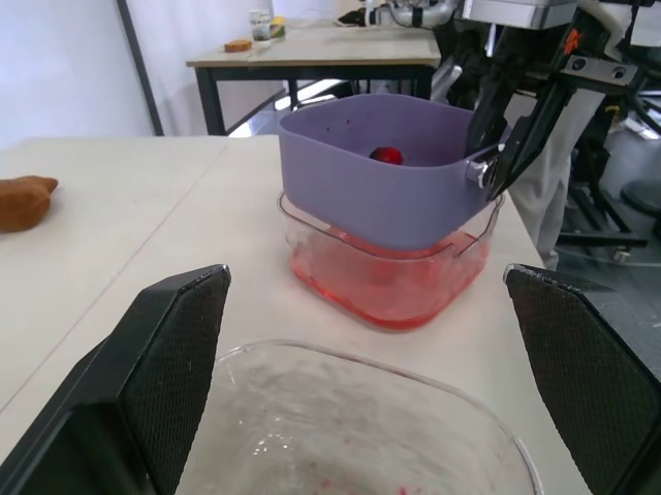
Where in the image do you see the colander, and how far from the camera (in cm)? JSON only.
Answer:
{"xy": [383, 190], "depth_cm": 23.6}

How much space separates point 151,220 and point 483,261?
13.87 inches

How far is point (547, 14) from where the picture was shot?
0.650 feet

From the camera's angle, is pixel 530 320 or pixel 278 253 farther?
pixel 278 253

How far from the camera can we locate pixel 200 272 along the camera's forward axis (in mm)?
89

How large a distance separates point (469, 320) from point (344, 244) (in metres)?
0.115

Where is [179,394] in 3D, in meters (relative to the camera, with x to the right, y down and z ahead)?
(-0.026, 0.025, 0.069)

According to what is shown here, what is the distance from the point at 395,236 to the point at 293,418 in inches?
5.04

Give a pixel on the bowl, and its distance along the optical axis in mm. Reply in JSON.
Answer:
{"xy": [351, 414], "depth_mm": 248}

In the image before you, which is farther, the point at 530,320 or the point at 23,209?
the point at 23,209

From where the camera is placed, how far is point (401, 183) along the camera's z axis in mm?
229

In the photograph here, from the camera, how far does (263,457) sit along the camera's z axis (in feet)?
0.743

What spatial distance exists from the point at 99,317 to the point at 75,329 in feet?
0.061

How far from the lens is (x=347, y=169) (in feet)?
0.808

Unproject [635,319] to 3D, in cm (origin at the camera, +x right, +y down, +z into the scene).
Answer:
(5.1, 1.2, 6.7)

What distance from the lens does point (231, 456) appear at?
0.742 feet

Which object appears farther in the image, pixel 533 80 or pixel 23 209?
pixel 23 209

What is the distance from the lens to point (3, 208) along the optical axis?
418 mm

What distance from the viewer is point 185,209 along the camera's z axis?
0.470 metres
